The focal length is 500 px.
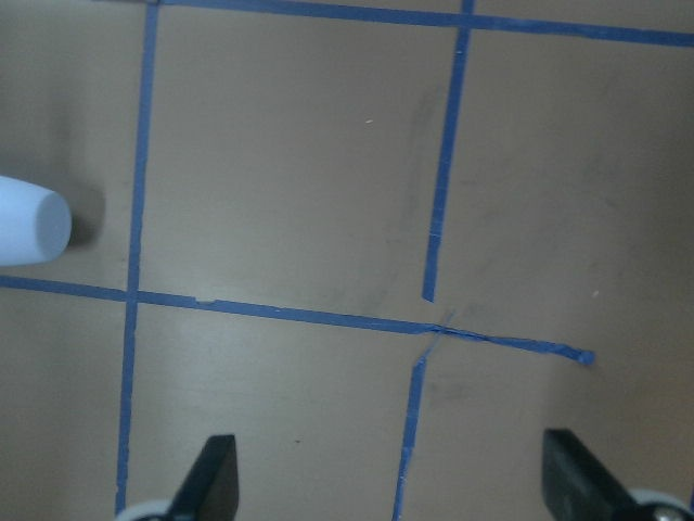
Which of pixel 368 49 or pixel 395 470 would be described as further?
pixel 395 470

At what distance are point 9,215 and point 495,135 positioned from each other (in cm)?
36.0

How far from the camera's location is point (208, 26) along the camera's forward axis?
391 mm

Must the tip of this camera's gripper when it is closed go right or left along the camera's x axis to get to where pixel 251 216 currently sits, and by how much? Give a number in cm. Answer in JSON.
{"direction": "left", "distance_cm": 9.0}

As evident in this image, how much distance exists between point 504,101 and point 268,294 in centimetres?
23.8

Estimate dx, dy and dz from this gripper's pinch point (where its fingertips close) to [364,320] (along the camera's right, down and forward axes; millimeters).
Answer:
(1, -10, 247)

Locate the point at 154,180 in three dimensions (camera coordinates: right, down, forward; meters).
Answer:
(-0.157, -0.066, 0.409)

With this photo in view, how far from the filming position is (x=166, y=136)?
0.404 m

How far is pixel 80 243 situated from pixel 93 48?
0.518 ft

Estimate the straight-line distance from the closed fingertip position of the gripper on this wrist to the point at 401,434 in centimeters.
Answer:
27.1

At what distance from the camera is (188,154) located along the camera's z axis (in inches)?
15.90

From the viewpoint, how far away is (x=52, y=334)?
16.97 inches

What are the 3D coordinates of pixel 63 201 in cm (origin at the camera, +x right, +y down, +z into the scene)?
(-22.6, -4.8, 39.8)

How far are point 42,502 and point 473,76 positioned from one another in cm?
51.7

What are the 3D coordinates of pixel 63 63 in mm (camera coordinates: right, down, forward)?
(-229, -160, 404)

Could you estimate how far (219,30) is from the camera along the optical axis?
391mm

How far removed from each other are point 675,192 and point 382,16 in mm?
257

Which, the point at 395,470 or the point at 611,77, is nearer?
the point at 611,77

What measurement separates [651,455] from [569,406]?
0.077m

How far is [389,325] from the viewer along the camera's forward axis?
0.407 m

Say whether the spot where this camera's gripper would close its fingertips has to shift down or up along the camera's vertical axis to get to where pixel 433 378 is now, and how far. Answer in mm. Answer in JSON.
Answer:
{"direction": "down", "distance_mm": 36}

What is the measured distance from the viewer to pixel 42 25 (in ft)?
1.317

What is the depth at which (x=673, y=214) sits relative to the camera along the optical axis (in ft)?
1.246

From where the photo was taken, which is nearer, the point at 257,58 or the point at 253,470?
the point at 257,58

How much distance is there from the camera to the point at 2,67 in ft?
1.340
